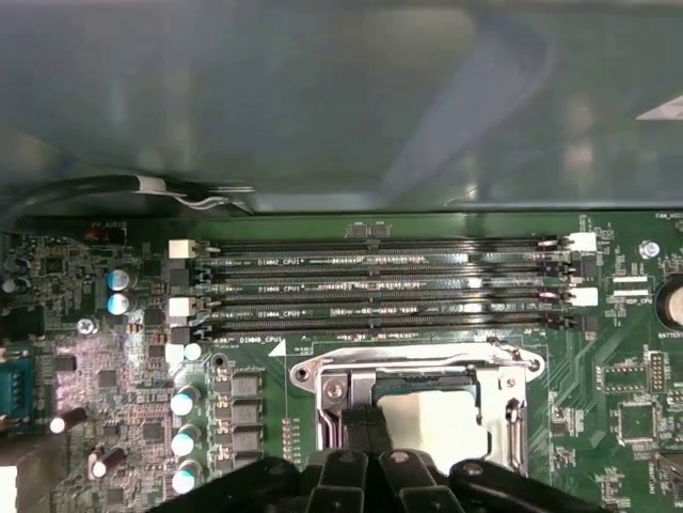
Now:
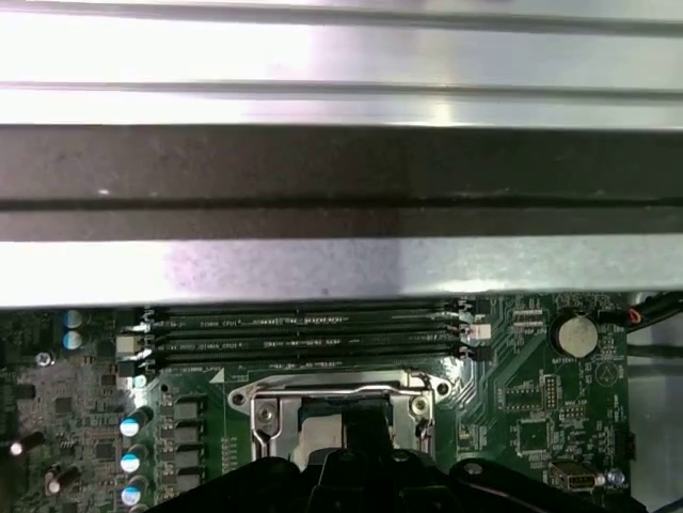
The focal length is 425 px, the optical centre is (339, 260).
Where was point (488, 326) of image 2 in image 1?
[593, 290]
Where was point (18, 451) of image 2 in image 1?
[58, 429]
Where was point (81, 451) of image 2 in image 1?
[127, 431]
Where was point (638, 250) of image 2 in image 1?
out of view
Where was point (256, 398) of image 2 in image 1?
[323, 373]
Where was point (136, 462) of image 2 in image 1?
[189, 443]
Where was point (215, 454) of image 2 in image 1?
[274, 437]
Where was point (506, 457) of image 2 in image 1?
[606, 446]
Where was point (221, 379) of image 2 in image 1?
[282, 352]
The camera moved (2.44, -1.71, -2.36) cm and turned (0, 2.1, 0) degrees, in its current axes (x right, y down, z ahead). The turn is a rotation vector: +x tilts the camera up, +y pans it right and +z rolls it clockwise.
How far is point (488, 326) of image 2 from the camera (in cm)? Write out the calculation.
In image 1: (593, 290)
Lens distortion: small
Corrected for the turn = (593, 290) rotated by (0, -2.1, 0) degrees = (572, 289)
Shift in x = 572 - 488 = 84 px
Pixels from centre = 572 - 339 = 233 px
Depth = (focal length * move right - pixels from centre * move ahead) / shift = (425 * 2.44 - 233 * (-2.36)) / 84 = (1037 - (-549.88)) / 84 = 1586.88 / 84 = 18.9 cm
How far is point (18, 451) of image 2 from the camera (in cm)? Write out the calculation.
In image 1: (58, 429)
Lens distortion: small
Corrected for the turn = (58, 429) rotated by (0, -2.1, 0) degrees = (35, 433)
Shift in y = 433 - 451 = -18 px
Pixels from centre = 433 - 260 = 173 px
Depth = (focal length * move down - pixels from centre * move ahead) / shift = (425 * (-1.71) - 173 * (-2.36)) / (-18) = (-726.75 - (-408.28)) / (-18) = -318.47 / (-18) = 17.7 cm
